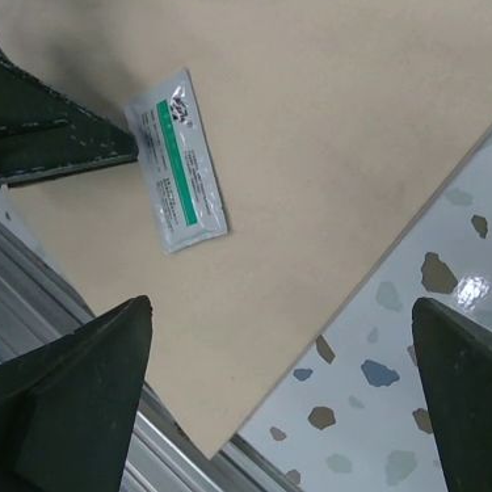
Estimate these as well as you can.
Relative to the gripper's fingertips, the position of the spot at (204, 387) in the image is lower.
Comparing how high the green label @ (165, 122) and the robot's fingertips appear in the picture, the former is higher.
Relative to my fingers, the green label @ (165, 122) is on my left.
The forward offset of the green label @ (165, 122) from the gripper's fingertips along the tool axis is 159 millimeters.
